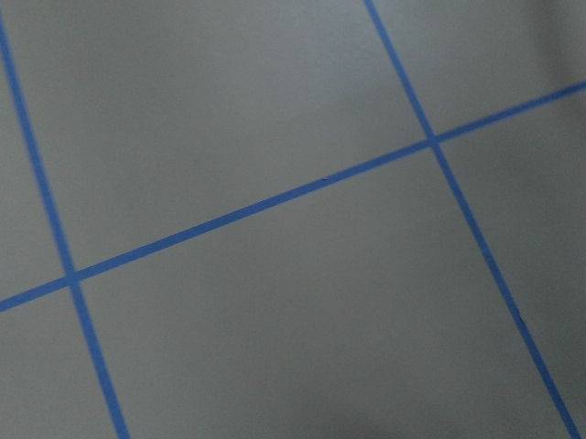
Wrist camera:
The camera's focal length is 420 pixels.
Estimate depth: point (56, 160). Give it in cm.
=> about 41 cm
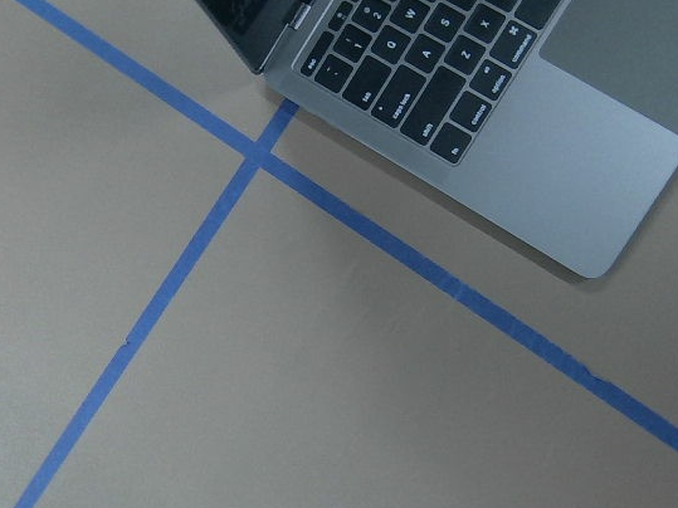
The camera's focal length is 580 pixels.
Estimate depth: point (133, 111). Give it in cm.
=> about 35 cm
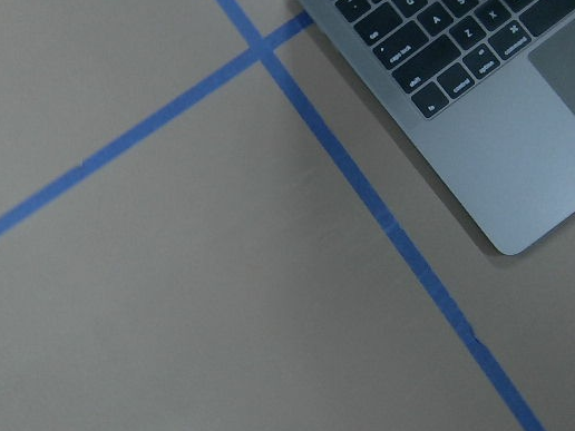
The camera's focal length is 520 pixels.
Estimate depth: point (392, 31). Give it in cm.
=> about 31 cm
